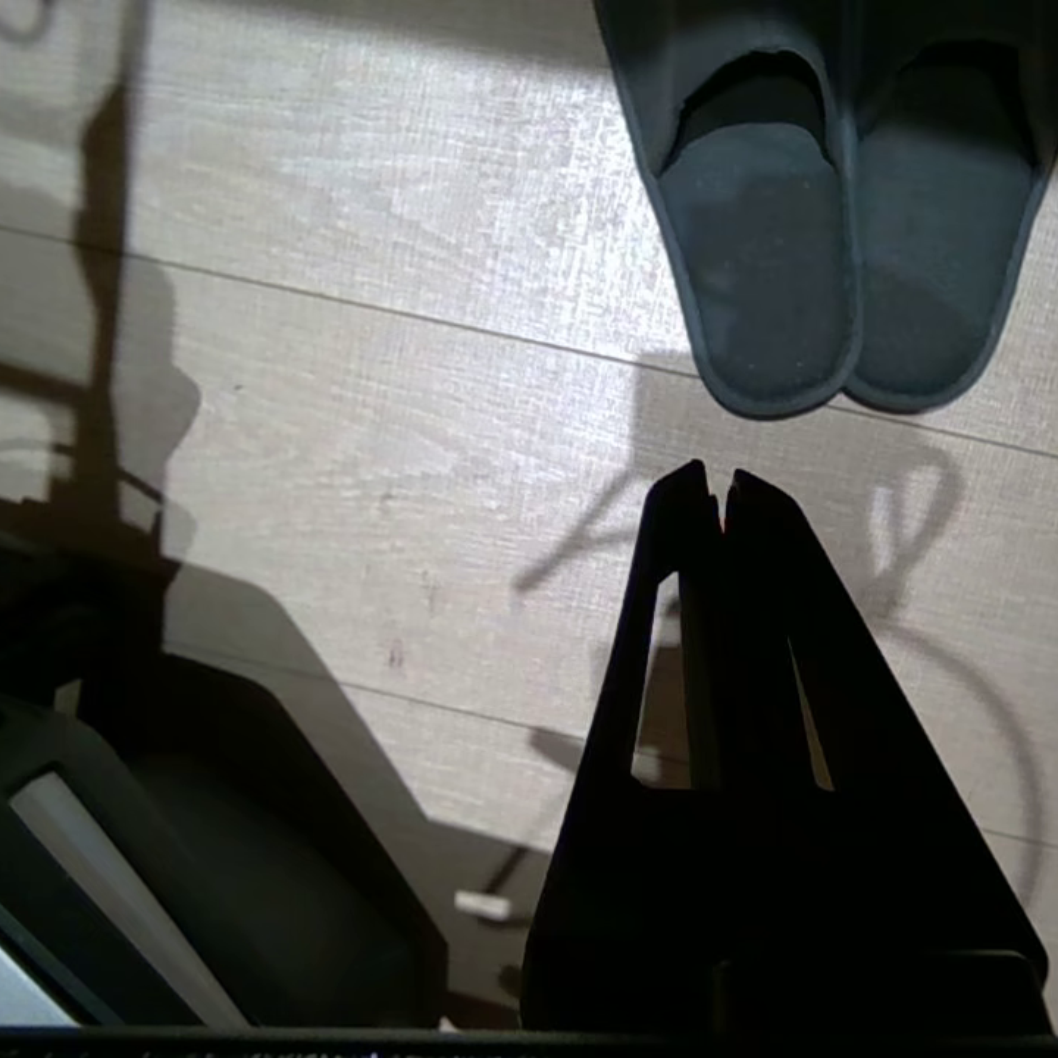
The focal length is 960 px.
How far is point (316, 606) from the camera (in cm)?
49.2
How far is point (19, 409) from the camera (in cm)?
48.0
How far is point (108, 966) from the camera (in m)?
0.28
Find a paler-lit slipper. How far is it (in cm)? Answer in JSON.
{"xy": [717, 60], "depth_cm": 35.3}
